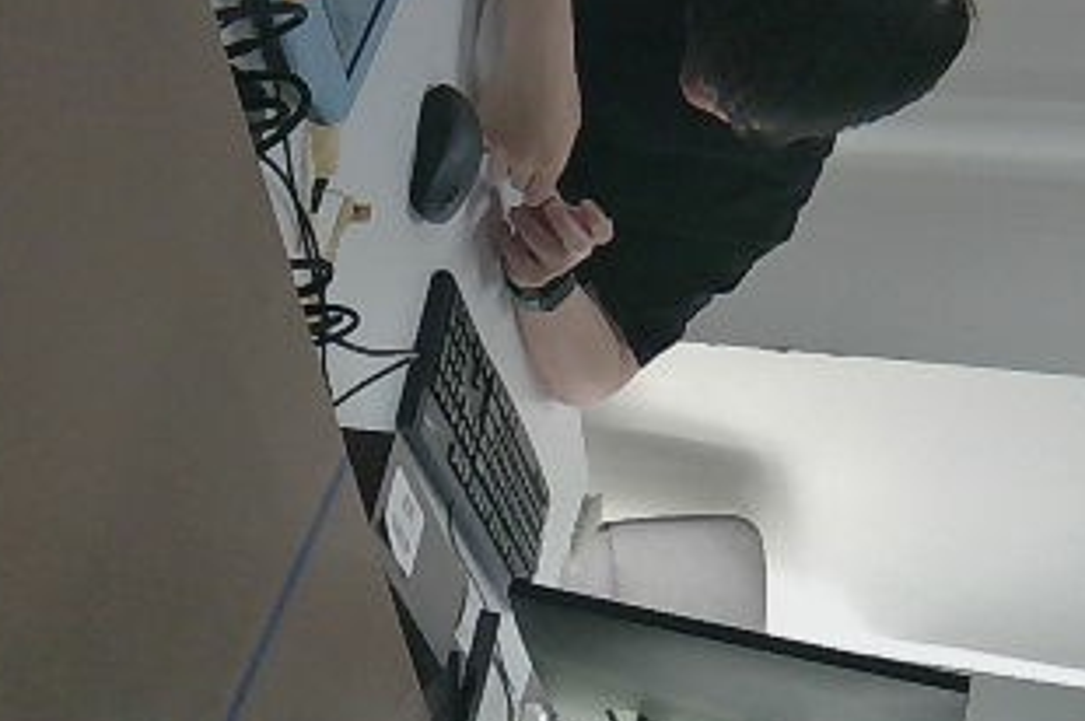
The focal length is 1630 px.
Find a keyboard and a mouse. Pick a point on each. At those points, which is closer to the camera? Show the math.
Keyboard: pixel (460, 428), depth ≈ 138.8 cm
Mouse: pixel (446, 155), depth ≈ 125.0 cm
Comparison: 125.0 < 138.8
Answer: mouse
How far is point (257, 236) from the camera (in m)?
0.77
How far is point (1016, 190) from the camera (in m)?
2.46
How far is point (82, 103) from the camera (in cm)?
61.5
